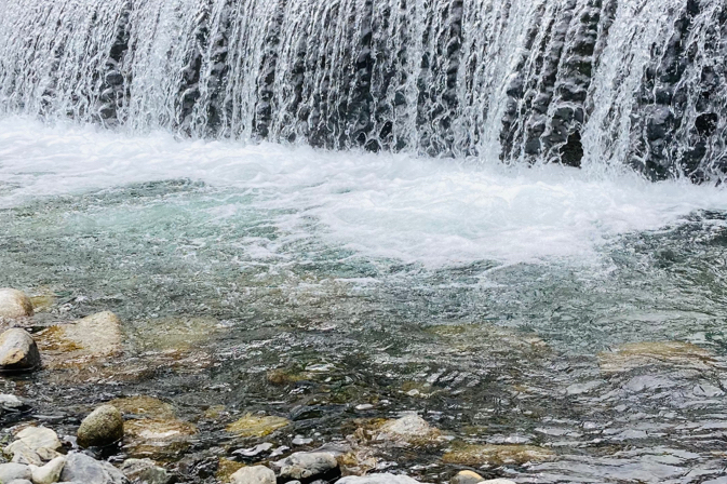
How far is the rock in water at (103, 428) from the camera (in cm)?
363.1
